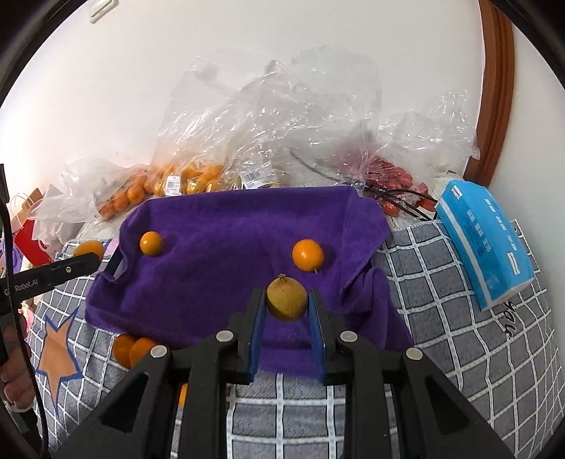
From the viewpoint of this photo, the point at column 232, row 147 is 320 millimeters away.
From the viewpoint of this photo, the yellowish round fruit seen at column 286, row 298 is 110 millimeters away.
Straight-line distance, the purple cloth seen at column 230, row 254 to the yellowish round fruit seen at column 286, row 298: 160 millimeters.
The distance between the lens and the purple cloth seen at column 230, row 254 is 254 millimeters.
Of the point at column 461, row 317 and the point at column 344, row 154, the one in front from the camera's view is the point at column 461, row 317.
